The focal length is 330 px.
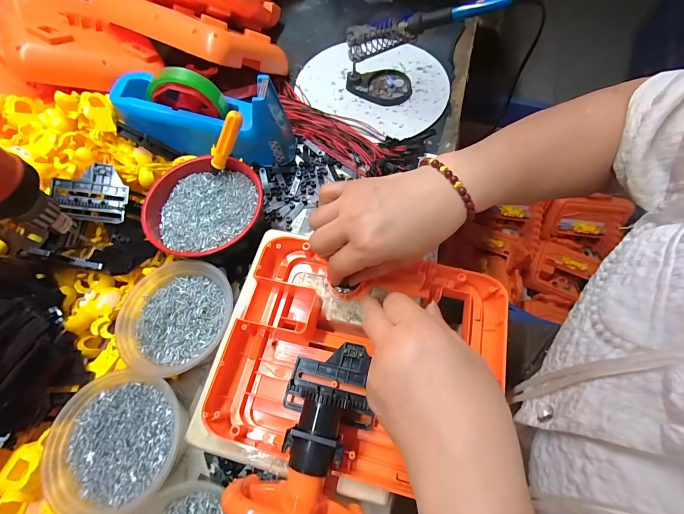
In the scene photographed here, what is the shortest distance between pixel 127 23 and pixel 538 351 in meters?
0.662

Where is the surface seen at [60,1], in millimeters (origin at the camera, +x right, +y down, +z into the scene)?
(-378, -343, 439)

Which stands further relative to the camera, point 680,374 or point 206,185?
point 206,185

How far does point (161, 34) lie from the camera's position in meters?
0.390

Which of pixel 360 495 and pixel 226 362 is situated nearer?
pixel 360 495

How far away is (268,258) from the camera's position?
311 millimetres

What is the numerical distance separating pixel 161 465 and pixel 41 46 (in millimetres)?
451

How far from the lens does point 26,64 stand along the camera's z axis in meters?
0.358

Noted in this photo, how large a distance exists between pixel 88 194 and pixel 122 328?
0.521ft

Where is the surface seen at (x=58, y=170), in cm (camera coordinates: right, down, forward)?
(-31.1, -9.5, 35.8)

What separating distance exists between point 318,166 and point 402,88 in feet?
0.624

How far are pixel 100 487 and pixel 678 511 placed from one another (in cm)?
37.9

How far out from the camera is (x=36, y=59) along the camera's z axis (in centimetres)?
35.9

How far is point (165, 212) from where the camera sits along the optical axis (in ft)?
1.215

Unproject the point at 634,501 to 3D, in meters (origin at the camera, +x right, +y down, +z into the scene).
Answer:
(0.156, 0.131, 0.175)

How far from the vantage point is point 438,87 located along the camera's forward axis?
50.5 centimetres

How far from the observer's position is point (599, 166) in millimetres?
274

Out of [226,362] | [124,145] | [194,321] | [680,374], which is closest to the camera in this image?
[680,374]

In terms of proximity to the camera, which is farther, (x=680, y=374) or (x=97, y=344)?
(x=97, y=344)

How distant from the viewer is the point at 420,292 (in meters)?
0.317

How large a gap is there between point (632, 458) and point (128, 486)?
351 millimetres

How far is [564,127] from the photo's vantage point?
0.864 ft

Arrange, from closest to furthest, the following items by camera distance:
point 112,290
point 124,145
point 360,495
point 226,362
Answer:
point 360,495
point 226,362
point 112,290
point 124,145
